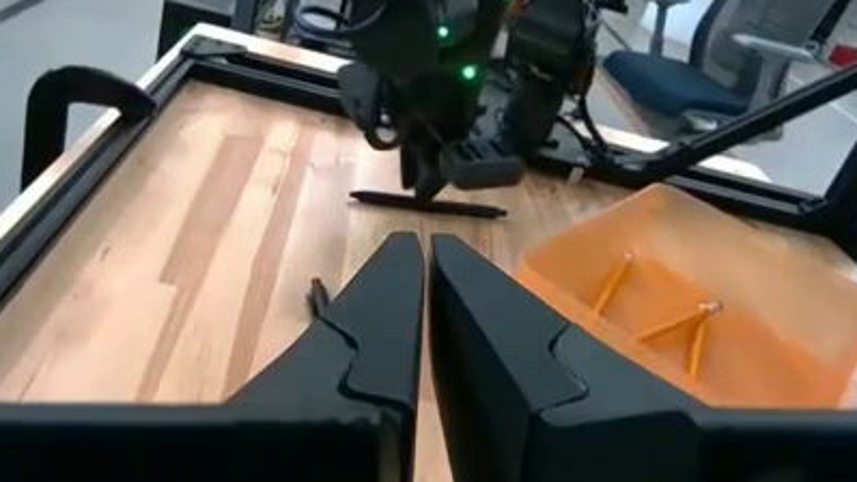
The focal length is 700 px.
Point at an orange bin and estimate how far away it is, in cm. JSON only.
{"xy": [733, 306], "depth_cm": 58.1}
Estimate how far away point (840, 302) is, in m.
0.527
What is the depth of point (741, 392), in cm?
48.6
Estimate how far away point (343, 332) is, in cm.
7.2
